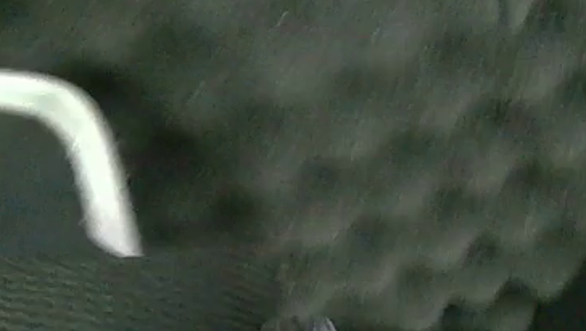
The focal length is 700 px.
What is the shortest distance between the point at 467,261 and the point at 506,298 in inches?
0.63

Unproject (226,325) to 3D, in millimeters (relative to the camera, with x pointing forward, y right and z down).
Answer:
(158, -15, 37)

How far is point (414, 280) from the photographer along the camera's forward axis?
164 millimetres

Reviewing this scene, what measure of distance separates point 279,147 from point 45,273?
0.056 metres

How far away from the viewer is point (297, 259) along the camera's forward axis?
15.9 cm

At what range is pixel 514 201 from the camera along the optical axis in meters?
0.154

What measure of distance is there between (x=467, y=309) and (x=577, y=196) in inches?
1.51

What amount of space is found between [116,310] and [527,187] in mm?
94

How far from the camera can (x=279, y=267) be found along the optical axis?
0.159 m

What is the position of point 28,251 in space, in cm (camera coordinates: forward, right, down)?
(15.0, -5.7, 1.9)

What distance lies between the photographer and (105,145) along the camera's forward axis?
147 mm

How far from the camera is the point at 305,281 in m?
0.162

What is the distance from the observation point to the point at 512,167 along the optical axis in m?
0.150

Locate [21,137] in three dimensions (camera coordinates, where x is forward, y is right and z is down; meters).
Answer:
(0.146, -0.056, -0.005)

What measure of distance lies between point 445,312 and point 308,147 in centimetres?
5.9

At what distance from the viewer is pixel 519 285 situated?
0.167m

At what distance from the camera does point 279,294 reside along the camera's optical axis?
162 millimetres
